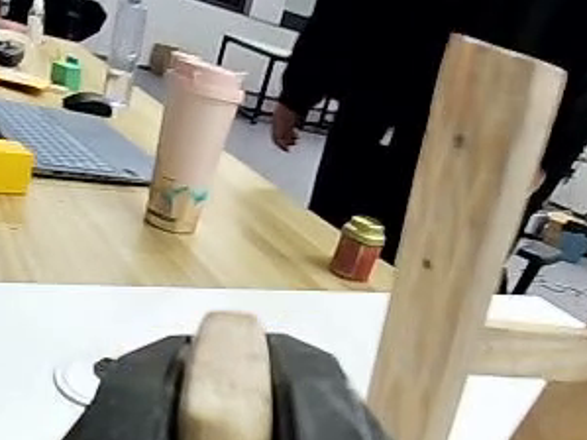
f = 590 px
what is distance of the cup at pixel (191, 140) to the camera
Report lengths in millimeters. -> 630 millimeters
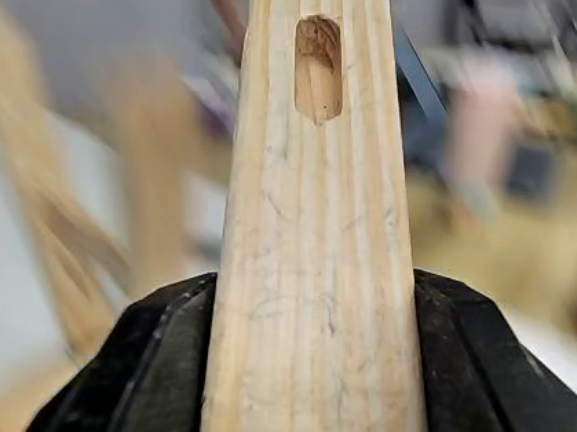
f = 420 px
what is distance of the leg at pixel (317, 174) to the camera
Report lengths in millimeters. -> 96 millimeters
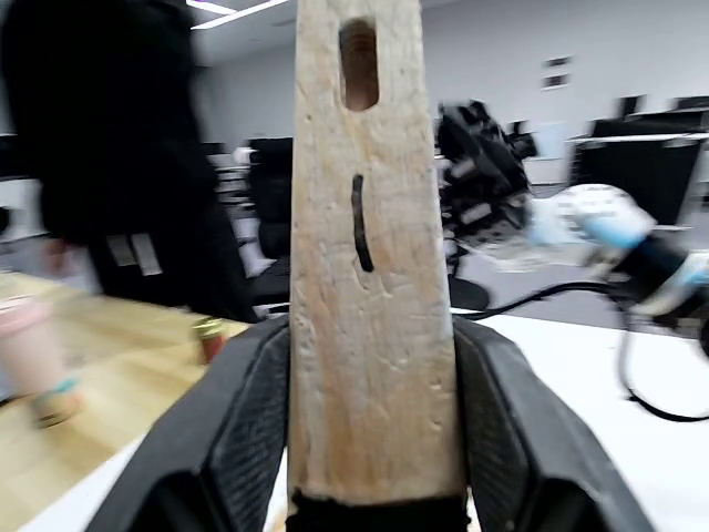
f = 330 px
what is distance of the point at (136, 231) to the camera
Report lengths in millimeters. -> 845 millimeters
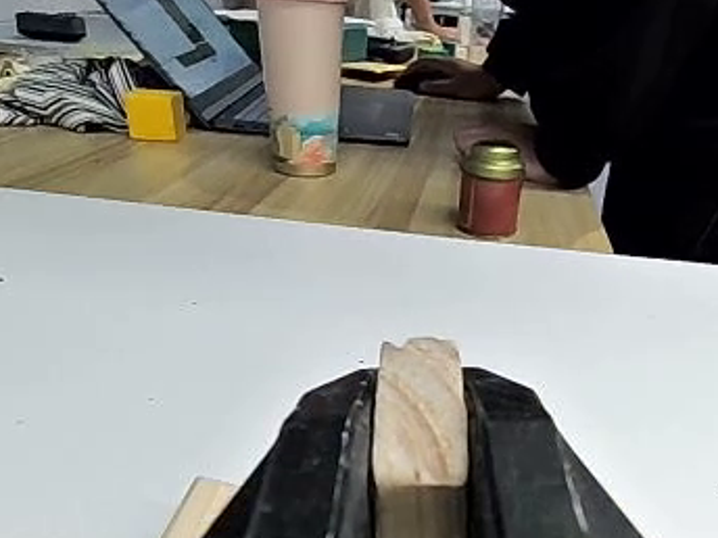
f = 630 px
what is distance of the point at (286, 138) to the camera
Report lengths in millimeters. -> 637 millimeters
